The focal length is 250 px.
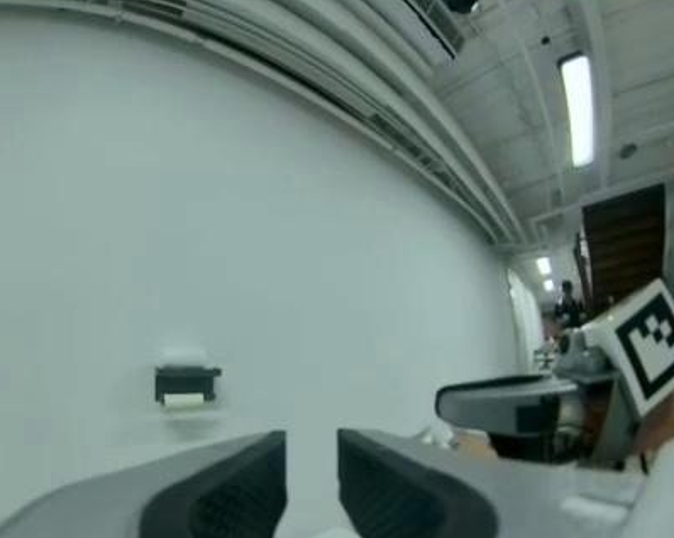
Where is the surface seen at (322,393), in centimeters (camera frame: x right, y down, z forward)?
(-4.6, 47.4, 90.0)

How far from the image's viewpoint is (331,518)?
72.6 cm

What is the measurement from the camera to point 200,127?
0.876m

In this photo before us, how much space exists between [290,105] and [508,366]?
3.753 m

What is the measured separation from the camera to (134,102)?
0.707 meters

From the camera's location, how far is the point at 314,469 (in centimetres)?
76.3

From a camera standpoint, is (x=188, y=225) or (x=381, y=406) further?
(x=381, y=406)

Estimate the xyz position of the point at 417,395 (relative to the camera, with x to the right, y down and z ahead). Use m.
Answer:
(0.477, 0.704, 1.338)

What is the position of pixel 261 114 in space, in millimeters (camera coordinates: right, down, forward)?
(-339, -761, 1129)

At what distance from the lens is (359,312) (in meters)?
1.177

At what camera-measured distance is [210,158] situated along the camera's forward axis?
0.871 m

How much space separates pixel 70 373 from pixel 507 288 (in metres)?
4.623

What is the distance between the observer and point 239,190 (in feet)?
3.019

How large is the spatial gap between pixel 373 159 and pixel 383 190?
0.779 feet

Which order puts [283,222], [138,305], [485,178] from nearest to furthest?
1. [138,305]
2. [283,222]
3. [485,178]

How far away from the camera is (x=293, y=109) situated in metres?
1.312

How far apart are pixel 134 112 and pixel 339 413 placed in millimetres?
1405

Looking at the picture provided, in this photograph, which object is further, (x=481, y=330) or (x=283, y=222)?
(x=481, y=330)

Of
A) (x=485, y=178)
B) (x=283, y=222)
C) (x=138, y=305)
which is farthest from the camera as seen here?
(x=485, y=178)

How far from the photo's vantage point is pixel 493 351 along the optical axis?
257.7 cm

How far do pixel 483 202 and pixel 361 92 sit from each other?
64.87 inches

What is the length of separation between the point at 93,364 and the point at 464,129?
8.249 ft

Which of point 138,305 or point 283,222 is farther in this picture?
point 283,222
